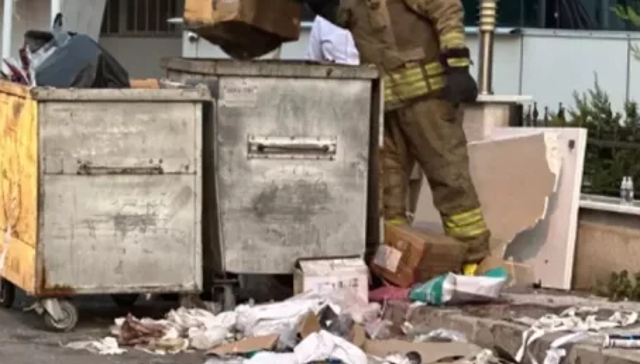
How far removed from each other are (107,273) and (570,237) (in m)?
2.54

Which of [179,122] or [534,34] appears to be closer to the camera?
[179,122]

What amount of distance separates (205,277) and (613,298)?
7.02 feet

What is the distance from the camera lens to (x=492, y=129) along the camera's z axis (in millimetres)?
10051

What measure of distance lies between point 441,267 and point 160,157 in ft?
5.32

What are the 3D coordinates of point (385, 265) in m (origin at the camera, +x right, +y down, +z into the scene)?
(0.35, 0.45, 9.25)

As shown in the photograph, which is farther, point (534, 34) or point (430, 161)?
point (534, 34)

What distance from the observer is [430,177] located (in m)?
9.50

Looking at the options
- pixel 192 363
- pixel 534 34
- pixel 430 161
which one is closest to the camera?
pixel 192 363

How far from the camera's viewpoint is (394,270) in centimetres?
917

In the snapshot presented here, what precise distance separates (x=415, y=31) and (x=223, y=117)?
1.24m

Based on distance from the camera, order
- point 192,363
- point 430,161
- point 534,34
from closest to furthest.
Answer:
1. point 192,363
2. point 430,161
3. point 534,34

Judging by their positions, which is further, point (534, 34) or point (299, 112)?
point (534, 34)

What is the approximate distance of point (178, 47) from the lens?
22758 millimetres

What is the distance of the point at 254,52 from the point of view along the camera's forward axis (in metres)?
9.50

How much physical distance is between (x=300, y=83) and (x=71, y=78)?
117 cm

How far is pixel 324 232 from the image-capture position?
29.6 ft

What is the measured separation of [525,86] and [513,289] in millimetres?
5389

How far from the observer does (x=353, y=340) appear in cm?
816

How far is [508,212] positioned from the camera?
9.62 metres

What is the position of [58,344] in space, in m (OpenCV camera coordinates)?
(-1.25, 0.78, 8.35)

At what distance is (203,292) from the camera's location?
29.6 feet

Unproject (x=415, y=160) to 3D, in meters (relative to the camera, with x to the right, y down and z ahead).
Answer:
(0.53, -0.12, 9.68)
